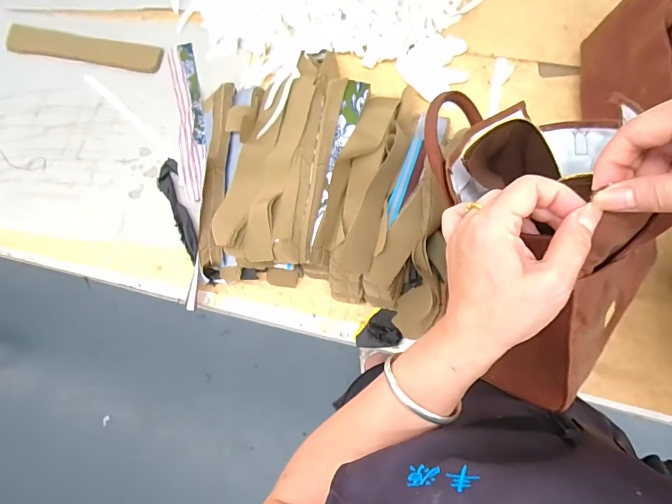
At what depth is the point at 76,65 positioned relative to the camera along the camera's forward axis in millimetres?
632

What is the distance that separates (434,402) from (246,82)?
1.779 ft

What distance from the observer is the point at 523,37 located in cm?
58.7

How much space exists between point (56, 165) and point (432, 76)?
57.2 centimetres

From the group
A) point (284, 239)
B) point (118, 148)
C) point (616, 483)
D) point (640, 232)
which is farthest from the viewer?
point (118, 148)

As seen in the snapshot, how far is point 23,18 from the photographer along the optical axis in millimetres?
641

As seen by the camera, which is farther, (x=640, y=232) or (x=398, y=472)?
(x=640, y=232)

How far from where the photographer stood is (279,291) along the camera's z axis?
1.810 ft

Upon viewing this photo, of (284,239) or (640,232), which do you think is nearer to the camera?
(640,232)

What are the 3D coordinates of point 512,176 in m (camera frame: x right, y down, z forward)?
(0.181, -0.077, 0.409)

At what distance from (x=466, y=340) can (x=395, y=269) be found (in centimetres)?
27.2

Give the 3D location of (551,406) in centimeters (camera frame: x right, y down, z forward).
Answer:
(18.3, 13.1, 33.3)

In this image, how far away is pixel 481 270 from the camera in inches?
9.27

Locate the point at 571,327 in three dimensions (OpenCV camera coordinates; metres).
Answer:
(0.169, 0.054, 0.282)

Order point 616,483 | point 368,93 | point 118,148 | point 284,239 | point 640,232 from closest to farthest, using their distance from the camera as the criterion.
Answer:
point 616,483 → point 640,232 → point 284,239 → point 368,93 → point 118,148

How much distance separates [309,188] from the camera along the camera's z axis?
521 mm

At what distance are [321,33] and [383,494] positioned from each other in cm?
58.2

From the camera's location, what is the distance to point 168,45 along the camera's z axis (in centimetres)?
63.6

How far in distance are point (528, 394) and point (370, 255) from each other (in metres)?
0.241

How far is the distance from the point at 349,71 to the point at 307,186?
0.675 feet

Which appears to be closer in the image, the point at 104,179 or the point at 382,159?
the point at 382,159

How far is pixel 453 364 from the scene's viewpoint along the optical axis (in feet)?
0.805

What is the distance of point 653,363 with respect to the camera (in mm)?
484
